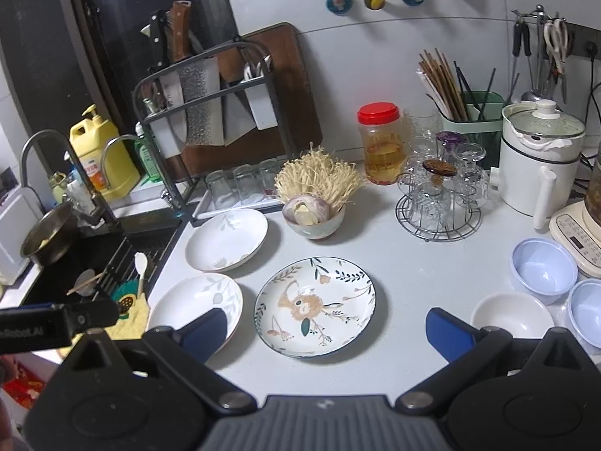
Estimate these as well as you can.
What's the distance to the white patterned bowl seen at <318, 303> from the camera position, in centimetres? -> 47 cm
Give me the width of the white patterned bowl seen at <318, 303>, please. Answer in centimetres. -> 19 cm
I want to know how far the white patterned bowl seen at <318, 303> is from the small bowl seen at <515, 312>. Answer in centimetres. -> 30 cm
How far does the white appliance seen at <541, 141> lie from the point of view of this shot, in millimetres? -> 417 mm
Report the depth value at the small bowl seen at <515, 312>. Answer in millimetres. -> 370 mm
